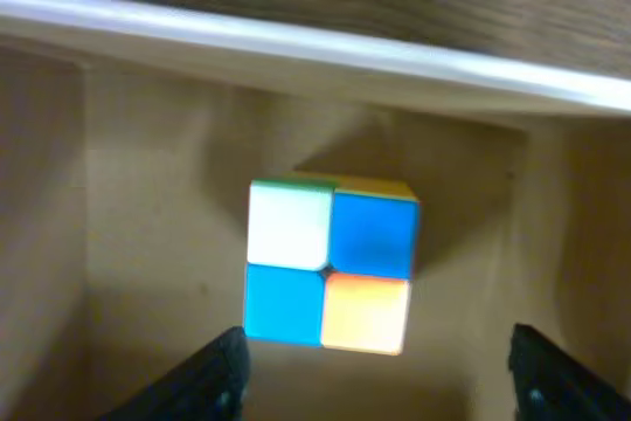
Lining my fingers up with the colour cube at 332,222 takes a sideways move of 1 cm left.
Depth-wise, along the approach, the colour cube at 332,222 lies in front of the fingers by 3 cm.
